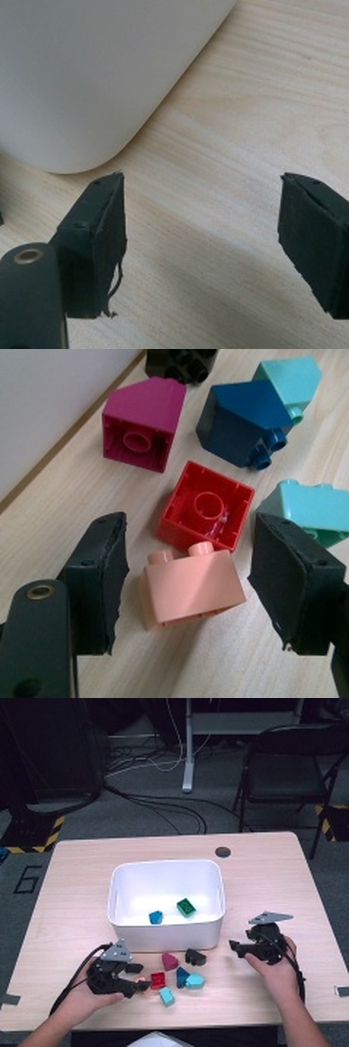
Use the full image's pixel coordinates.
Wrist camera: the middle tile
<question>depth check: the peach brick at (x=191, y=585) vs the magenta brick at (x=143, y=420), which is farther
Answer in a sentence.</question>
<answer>Between the magenta brick at (x=143, y=420) and the peach brick at (x=191, y=585), the one that lies farther from the camera is the magenta brick.</answer>
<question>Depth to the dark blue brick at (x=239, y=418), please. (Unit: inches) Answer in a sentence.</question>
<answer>The dark blue brick at (x=239, y=418) is at a depth of 5.6 inches.</answer>
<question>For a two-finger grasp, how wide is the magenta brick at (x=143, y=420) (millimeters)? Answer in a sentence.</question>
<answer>The magenta brick at (x=143, y=420) has a width of 32 millimeters.</answer>
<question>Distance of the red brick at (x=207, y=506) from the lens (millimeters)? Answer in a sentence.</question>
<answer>In camera coordinates, the red brick at (x=207, y=506) has a depth of 137 millimeters.</answer>
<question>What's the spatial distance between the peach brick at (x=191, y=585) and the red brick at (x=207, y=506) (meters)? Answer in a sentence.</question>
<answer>The direct distance between the peach brick at (x=191, y=585) and the red brick at (x=207, y=506) works out to 0.043 meters.</answer>
